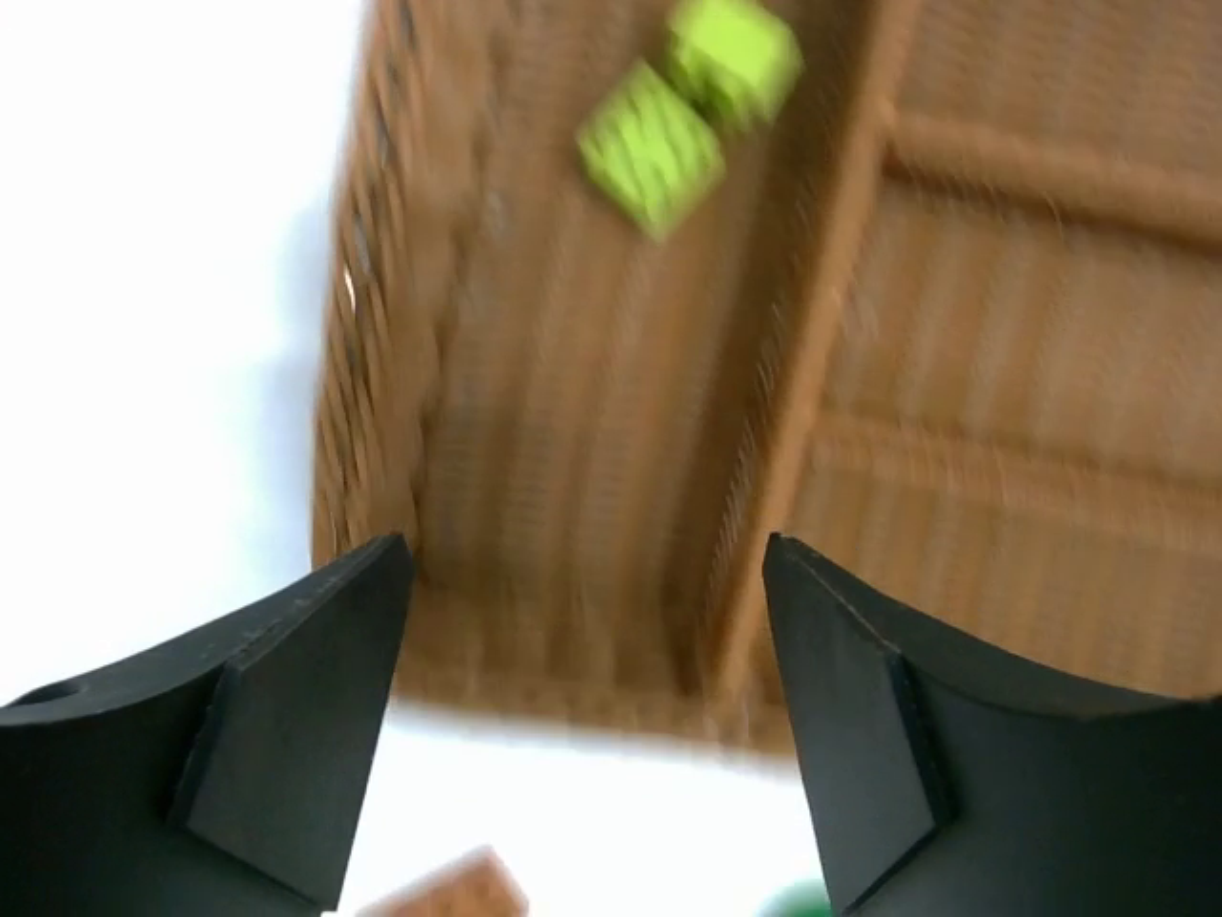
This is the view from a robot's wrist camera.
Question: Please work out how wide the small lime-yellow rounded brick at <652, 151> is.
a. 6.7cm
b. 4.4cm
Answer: b

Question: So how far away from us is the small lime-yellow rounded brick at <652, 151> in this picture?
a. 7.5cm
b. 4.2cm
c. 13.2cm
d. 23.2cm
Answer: d

